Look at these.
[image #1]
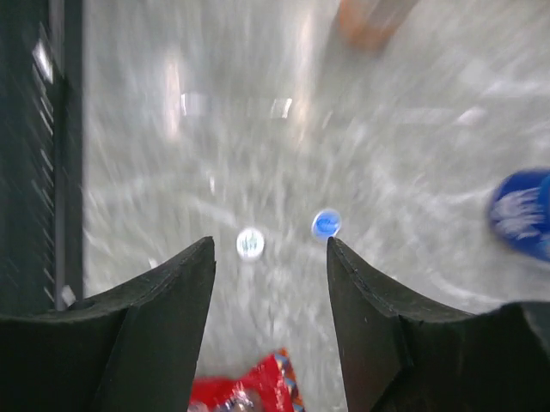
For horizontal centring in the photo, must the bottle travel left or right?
left
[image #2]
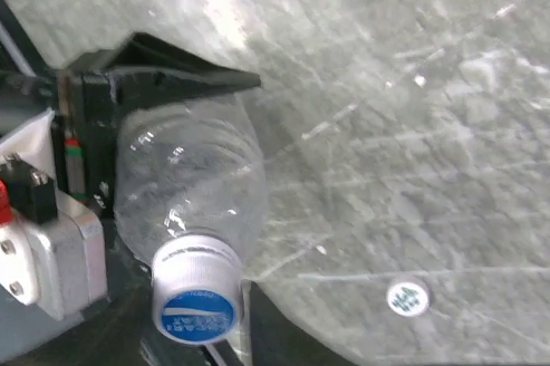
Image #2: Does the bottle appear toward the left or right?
left
